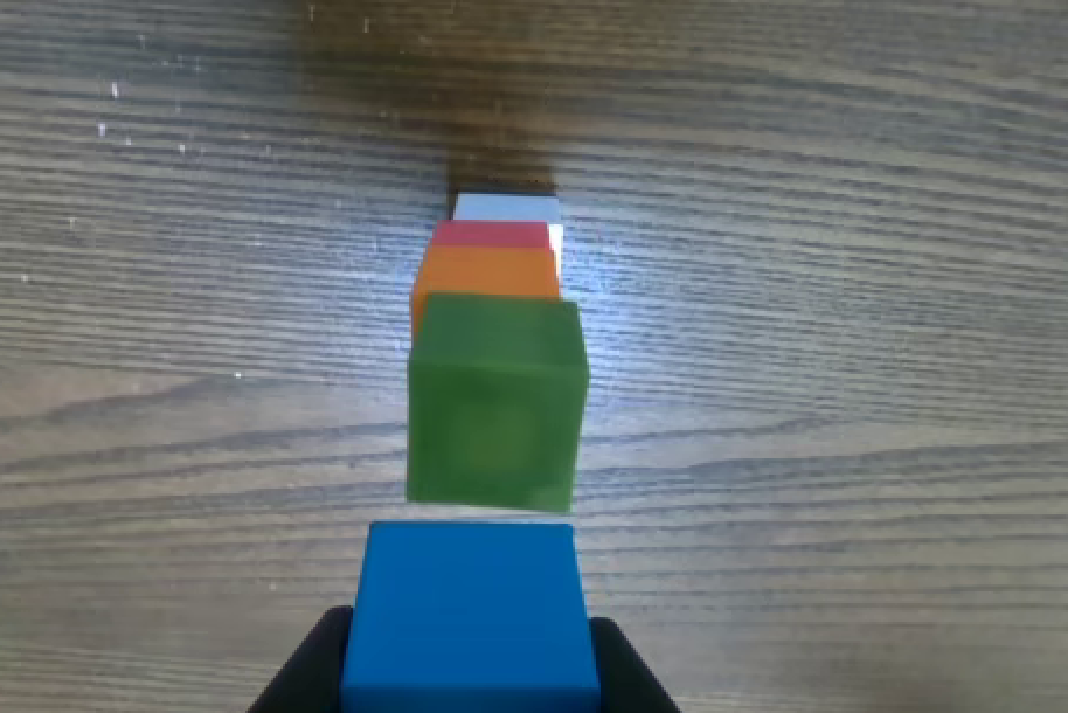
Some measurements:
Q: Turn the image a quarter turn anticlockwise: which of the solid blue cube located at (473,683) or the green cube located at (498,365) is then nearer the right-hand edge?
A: the solid blue cube
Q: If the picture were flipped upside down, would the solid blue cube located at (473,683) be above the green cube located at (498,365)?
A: yes
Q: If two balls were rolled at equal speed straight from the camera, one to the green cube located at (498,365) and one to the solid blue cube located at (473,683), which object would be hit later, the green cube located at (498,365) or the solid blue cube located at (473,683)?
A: the green cube
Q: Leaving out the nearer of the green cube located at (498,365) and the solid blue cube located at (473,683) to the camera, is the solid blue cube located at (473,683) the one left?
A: no
